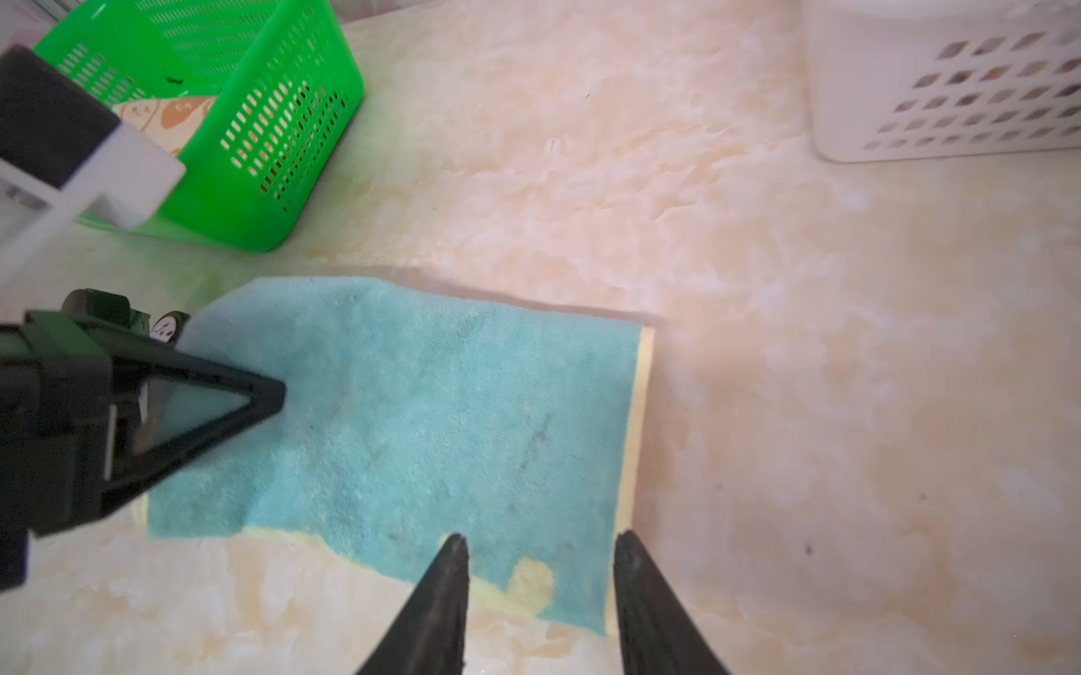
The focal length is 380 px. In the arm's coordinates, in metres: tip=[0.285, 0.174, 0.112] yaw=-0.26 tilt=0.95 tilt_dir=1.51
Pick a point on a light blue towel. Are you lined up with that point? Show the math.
Light blue towel: at (452, 420)
Going straight down, the gripper lands at: (586, 547)
Gap right in the picture ≈ -0.066 m
Gap up in the picture ≈ 0.056 m
Picture right, in the arm's axes = (cos(yaw), sin(yaw)) = (cos(-0.26), sin(-0.26)) = (0.966, -0.257)
Picture up, in the arm's axes = (-sin(yaw), cos(yaw)) = (0.257, 0.966)
Move = gap right × picture right + gap up × picture up = -0.066 × (0.966, -0.257) + 0.056 × (0.257, 0.966) = (-0.049, 0.071) m
Target = tip + move = (0.285, 0.174) + (-0.049, 0.071) = (0.236, 0.245) m
Length of the move = √((-0.049)² + 0.071²) = 0.086 m
Lined up (within 0.02 m)? 0.086 ≥ 0.02, so no
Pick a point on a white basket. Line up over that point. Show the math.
White basket: at (947, 85)
Going straight down, the gripper lands at: (586, 547)
Gap right in the picture ≈ 0.166 m
Gap up in the picture ≈ 0.156 m
Picture right, in the arm's axes = (cos(yaw), sin(yaw)) = (cos(-0.26), sin(-0.26)) = (0.966, -0.257)
Picture up, in the arm's axes = (-sin(yaw), cos(yaw)) = (0.257, 0.966)
Move = gap right × picture right + gap up × picture up = 0.166 × (0.966, -0.257) + 0.156 × (0.257, 0.966) = (0.200, 0.108) m
Target = tip + move = (0.285, 0.174) + (0.200, 0.108) = (0.485, 0.282) m
Length of the move = √(0.200² + 0.108²) = 0.227 m
Lined up already (within 0.02 m)? 0.227 ≥ 0.02, so no
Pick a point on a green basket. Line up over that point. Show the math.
Green basket: at (260, 52)
Going straight down, the gripper lands at: (586, 547)
Gap right in the picture ≈ -0.183 m
Gap up in the picture ≈ 0.275 m
Picture right, in the arm's axes = (cos(yaw), sin(yaw)) = (cos(-0.26), sin(-0.26)) = (0.966, -0.257)
Picture up, in the arm's axes = (-sin(yaw), cos(yaw)) = (0.257, 0.966)
Move = gap right × picture right + gap up × picture up = -0.183 × (0.966, -0.257) + 0.275 × (0.257, 0.966) = (-0.106, 0.313) m
Target = tip + move = (0.285, 0.174) + (-0.106, 0.313) = (0.179, 0.487) m
Length of the move = √((-0.106)² + 0.313²) = 0.330 m
Lined up already (within 0.02 m)? 0.330 ≥ 0.02, so no
